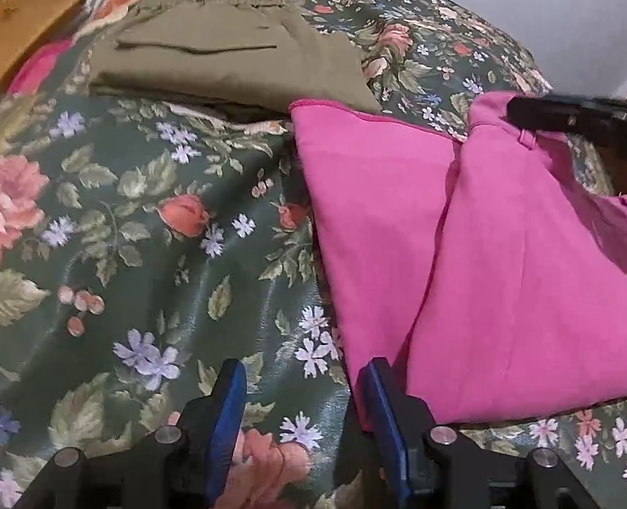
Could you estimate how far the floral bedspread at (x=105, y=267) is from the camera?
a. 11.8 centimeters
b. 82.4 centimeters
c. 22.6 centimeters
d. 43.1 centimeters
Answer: a
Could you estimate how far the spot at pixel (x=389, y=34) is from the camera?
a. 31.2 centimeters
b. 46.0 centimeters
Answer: a
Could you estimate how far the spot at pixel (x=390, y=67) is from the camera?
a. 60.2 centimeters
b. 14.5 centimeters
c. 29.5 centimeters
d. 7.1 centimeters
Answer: c
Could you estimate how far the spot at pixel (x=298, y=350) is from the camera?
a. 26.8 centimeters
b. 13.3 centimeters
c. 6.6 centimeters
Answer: b
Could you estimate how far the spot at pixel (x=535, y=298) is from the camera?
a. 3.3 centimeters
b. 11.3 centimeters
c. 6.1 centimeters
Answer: b
